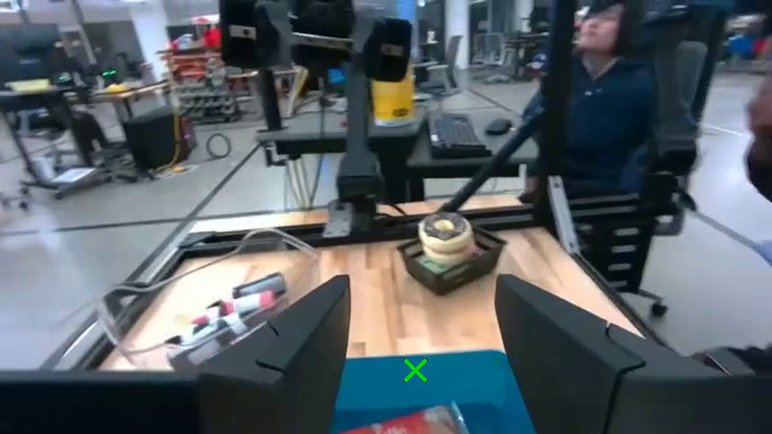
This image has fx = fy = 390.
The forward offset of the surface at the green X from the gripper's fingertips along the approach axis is 241 millimetres.
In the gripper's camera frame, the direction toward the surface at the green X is down.
